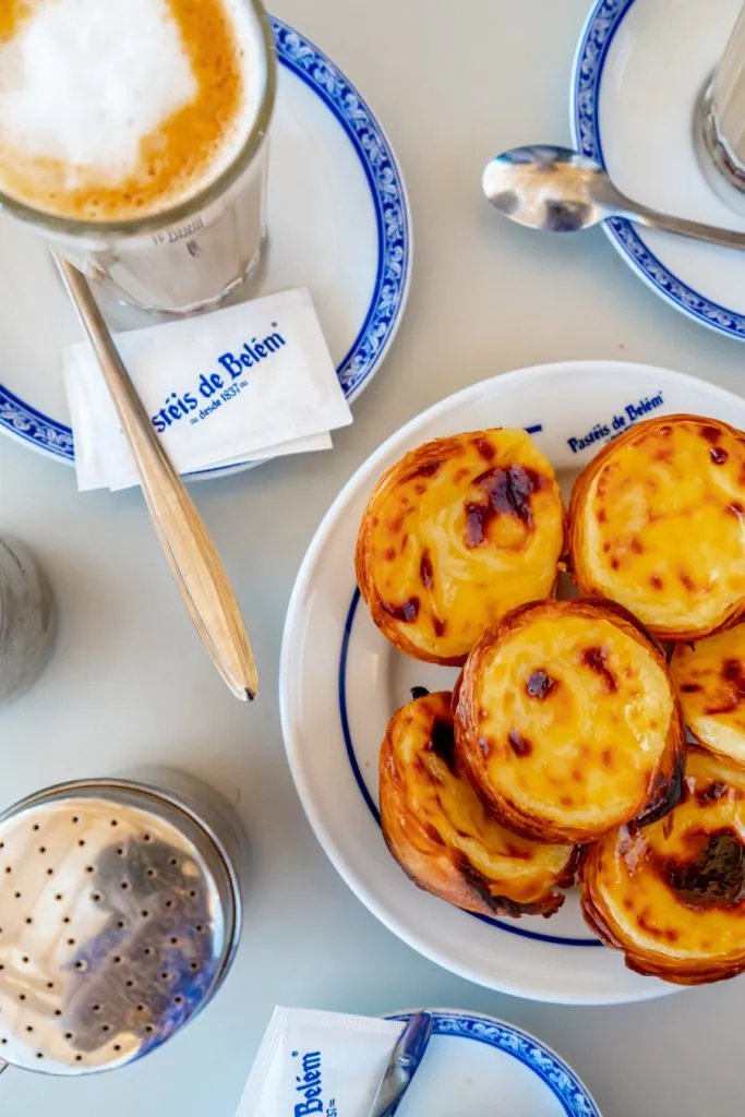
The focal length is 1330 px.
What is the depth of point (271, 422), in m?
0.341
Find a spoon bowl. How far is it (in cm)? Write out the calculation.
Position in the image: (544, 188)
Edges: (483, 173), (596, 200)
Size in pixels = sqrt((596 - 483)**2 + (200 - 173)**2) = 116 px
True size ~ 3.1 cm
Distance = focal length * true size / size in pixels = 1330 * 3.1 / 116 = 35.5 cm
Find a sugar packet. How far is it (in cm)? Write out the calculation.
Position in the image: (212, 389)
Edges: (73, 421), (332, 363)
Size in pixels = sqrt((332 - 73)**2 + (421 - 363)**2) = 265 px
True size ~ 6.8 cm
Distance = focal length * true size / size in pixels = 1330 * 6.8 / 265 = 34.1 cm
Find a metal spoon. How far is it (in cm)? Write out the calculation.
Position in the image: (172, 511)
Edges: (55, 256), (252, 698)
Size in pixels = sqrt((252 - 55)**2 + (698 - 256)**2) = 484 px
True size ~ 12.4 cm
Distance = focal length * true size / size in pixels = 1330 * 12.4 / 484 = 34.1 cm
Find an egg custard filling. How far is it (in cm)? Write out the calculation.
Position in the image: (569, 722)
Edges: (531, 605), (603, 831)
Size in pixels = sqrt((603 - 531)**2 + (831 - 605)**2) = 237 px
True size ~ 5.3 cm
Distance = focal length * true size / size in pixels = 1330 * 5.3 / 237 = 29.7 cm
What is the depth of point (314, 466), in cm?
36.0
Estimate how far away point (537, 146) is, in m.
0.357
